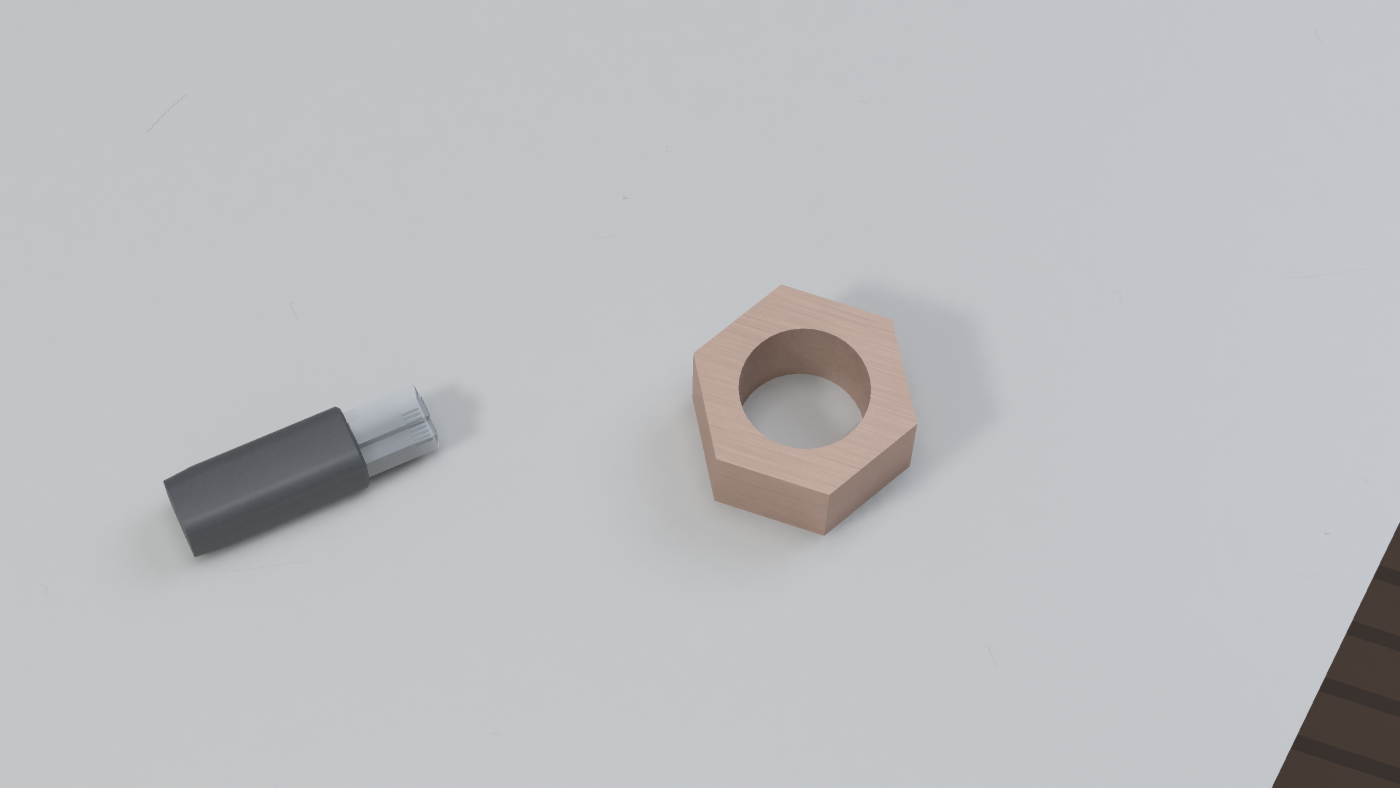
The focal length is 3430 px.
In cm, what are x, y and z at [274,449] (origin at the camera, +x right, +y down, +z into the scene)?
(-8.0, 1.0, 64.6)

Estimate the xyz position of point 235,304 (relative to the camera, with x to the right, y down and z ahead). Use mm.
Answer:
(-91, -18, 674)

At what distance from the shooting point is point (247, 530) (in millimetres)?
647

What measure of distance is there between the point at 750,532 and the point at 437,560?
6.0cm

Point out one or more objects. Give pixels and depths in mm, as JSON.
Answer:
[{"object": "plug", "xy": [297, 469], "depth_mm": 644}]

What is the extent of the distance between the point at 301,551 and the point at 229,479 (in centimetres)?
2.1

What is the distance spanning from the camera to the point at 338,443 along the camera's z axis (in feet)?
2.121

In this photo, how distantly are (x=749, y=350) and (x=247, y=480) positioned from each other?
0.098 metres

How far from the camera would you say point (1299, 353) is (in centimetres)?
67.2

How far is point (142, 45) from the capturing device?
698mm

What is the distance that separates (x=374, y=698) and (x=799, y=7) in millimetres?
171

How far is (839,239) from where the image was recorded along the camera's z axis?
68.1 centimetres

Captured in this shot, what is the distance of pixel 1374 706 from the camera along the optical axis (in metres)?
1.560

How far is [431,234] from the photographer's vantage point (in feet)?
2.233

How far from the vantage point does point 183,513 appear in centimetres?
64.1
